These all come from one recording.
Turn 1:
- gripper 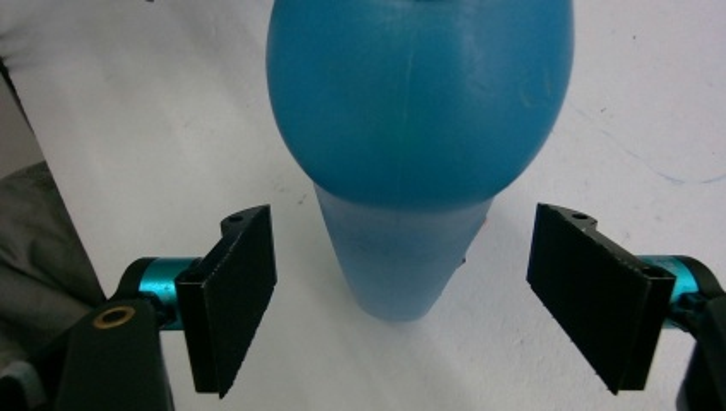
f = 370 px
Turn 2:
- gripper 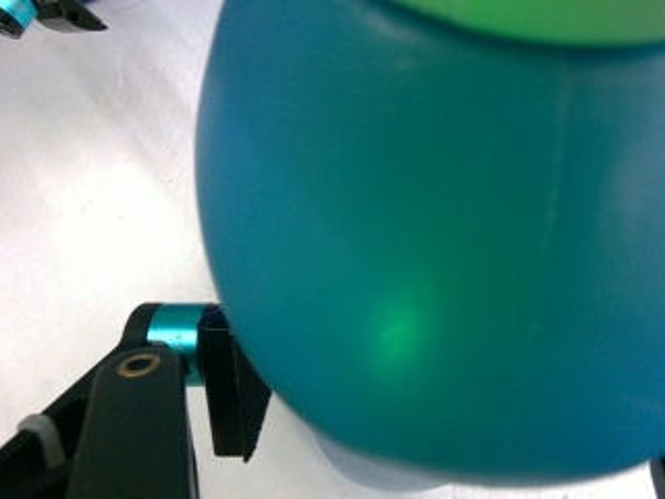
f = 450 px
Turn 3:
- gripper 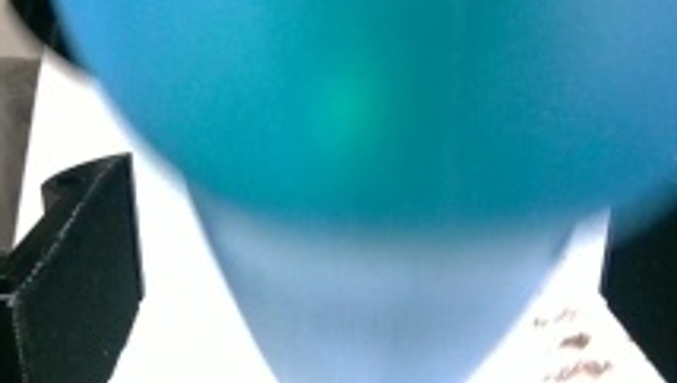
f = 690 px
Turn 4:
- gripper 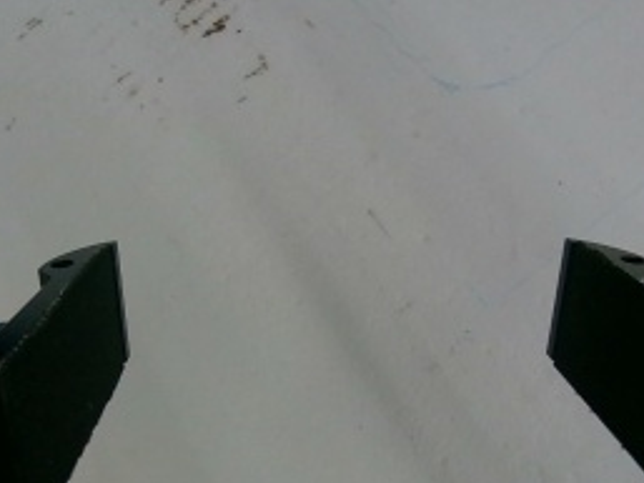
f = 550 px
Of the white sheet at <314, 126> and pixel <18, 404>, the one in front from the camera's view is pixel <18, 404>.
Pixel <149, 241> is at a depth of 0.254 metres.
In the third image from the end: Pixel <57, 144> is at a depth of 0.250 metres.
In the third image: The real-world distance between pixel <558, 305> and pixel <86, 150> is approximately 0.225 metres.
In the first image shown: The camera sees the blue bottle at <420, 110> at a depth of 0.070 metres.
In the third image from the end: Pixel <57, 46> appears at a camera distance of 0.285 metres.
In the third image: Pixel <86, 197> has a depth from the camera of 0.082 metres.
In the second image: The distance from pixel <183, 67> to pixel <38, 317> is 0.159 metres.
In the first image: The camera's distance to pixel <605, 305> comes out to 0.075 metres.
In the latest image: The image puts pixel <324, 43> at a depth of 0.269 metres.
